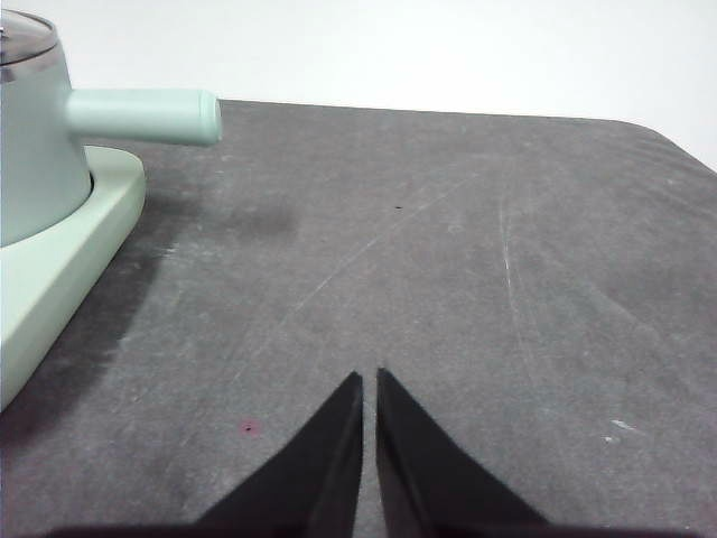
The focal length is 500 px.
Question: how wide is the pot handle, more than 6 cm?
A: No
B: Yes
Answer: A

